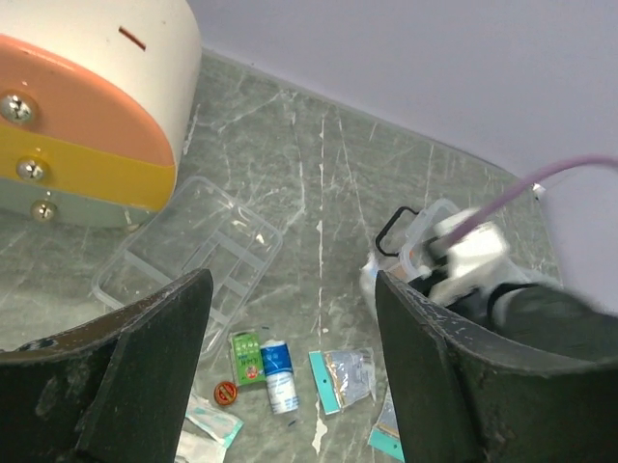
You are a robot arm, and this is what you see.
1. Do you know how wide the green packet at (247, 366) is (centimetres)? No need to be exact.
I'd say 4 cm.
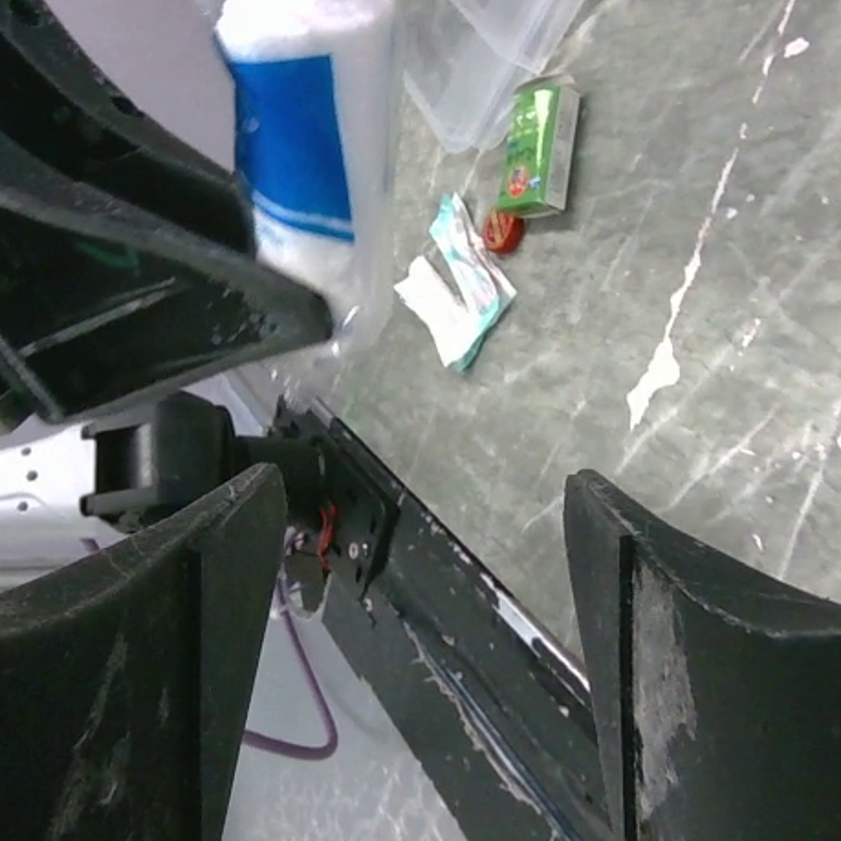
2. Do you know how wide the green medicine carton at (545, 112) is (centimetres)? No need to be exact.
I'd say 3 cm.
